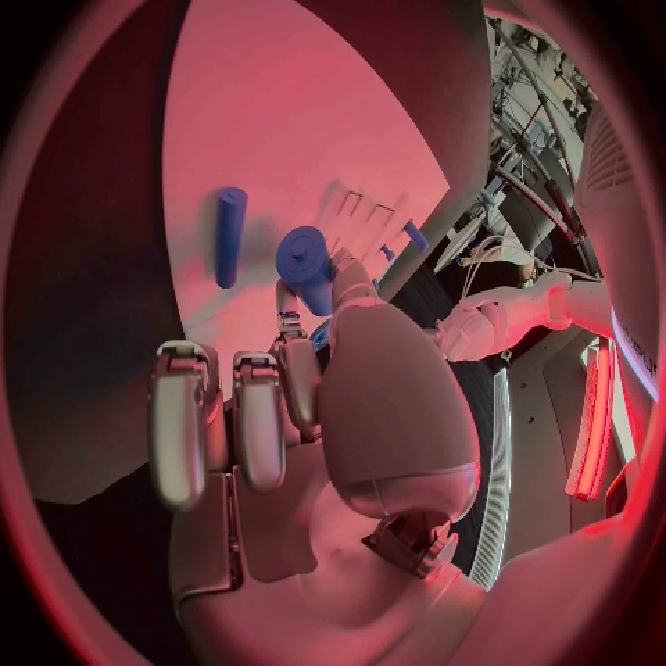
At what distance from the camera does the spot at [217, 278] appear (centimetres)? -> Approx. 10.3 cm
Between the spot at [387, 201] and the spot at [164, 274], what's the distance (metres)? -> Approx. 0.210 m
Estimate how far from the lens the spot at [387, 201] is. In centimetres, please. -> Approx. 18.2 cm
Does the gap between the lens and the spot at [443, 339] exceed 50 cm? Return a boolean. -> False
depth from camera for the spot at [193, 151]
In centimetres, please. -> Approx. 5.3 cm
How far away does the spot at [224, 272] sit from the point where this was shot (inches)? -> Approx. 3.9 in
